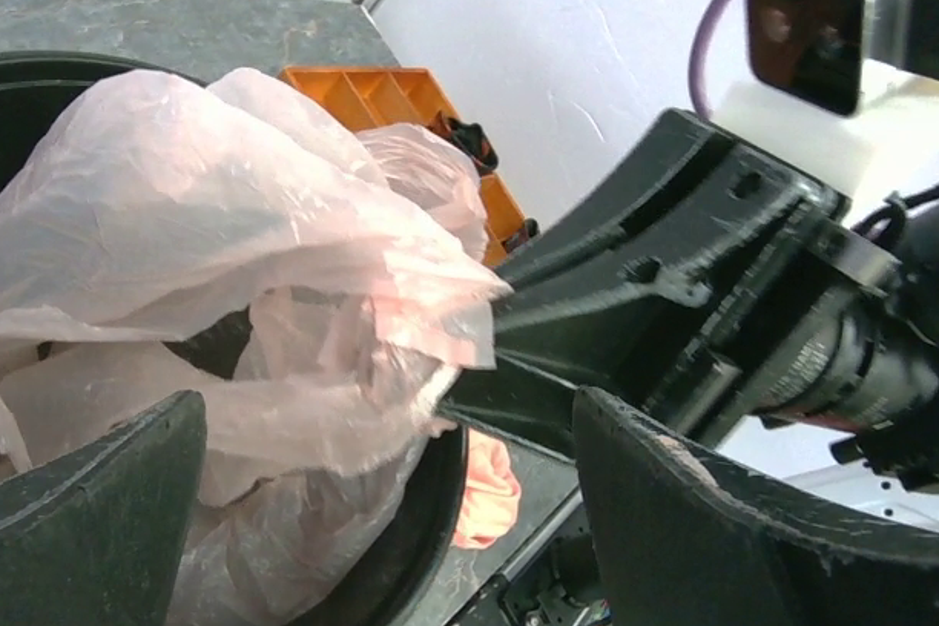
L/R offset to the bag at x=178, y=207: Left: 2.1 inches
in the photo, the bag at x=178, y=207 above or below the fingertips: Above
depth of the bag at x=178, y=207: 6.6 inches
